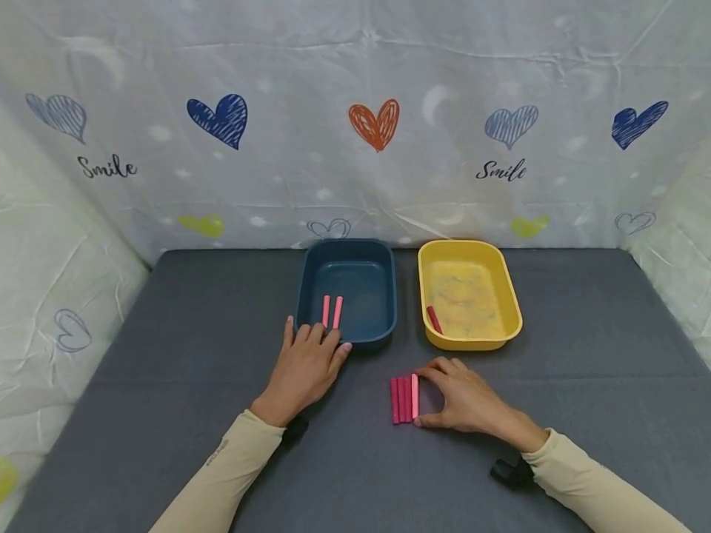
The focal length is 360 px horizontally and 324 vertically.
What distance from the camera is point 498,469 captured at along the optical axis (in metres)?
0.458

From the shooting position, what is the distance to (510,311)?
2.115ft

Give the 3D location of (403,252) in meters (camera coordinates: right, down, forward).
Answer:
(0.099, -0.032, 0.745)

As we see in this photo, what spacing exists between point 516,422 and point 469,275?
349 millimetres

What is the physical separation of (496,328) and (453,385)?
186 mm

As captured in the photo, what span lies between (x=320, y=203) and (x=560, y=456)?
531mm

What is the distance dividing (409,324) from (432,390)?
13.5 centimetres

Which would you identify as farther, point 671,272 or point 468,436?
point 671,272

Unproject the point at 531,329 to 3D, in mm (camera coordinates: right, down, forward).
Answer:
(316, 127, 623)

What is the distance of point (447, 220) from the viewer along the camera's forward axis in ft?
2.229

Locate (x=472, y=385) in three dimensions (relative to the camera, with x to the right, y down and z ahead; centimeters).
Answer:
(15.9, 18.1, 48.2)

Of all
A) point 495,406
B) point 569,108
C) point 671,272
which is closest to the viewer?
point 495,406

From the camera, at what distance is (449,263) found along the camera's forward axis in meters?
0.739

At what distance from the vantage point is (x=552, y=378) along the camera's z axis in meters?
0.560

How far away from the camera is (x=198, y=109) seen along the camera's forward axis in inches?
20.12

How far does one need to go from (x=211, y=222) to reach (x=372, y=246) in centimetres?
30.2

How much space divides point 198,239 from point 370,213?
1.150 feet

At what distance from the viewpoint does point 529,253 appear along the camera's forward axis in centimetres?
76.0

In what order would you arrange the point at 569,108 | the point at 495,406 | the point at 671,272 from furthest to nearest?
the point at 671,272, the point at 569,108, the point at 495,406

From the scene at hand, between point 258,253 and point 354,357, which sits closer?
point 354,357

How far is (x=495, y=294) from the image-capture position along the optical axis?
67.3 cm

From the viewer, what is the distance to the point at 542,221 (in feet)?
2.227

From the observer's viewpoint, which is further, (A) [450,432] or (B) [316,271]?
(B) [316,271]
